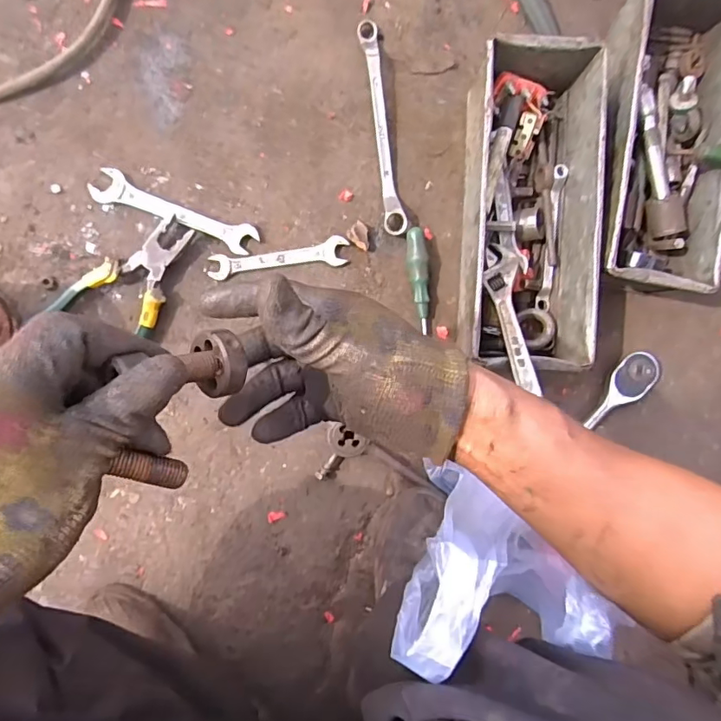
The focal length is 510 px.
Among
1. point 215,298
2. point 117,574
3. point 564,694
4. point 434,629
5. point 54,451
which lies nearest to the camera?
point 54,451

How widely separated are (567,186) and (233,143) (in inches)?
14.20

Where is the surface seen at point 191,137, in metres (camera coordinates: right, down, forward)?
(-0.180, -0.238, 0.539)

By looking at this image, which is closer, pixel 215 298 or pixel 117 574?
pixel 215 298

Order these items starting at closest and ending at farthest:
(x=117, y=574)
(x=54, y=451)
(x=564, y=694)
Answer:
(x=54, y=451)
(x=564, y=694)
(x=117, y=574)

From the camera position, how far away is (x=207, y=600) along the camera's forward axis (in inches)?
21.95

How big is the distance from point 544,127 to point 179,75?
397 millimetres

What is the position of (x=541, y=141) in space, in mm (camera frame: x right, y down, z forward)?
(197, -239, 552)

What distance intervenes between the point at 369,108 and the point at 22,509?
1.677 ft

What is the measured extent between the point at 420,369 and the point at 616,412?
1.367 feet

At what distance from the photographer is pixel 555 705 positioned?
0.22 metres

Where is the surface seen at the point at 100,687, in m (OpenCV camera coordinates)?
(-0.171, 0.215, 0.332)

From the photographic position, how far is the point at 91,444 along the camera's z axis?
0.21 metres

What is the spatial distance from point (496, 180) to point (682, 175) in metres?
0.20

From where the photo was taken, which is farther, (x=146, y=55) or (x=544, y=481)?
(x=146, y=55)

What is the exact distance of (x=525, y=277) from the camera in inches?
21.04

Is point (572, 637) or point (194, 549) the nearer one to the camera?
point (572, 637)

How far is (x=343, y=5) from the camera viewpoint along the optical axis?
545mm

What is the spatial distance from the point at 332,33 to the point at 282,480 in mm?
491

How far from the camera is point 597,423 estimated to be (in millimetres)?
577

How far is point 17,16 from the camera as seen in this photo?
1.660 ft

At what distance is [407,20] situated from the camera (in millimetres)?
553

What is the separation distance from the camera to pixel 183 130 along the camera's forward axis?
0.54 meters
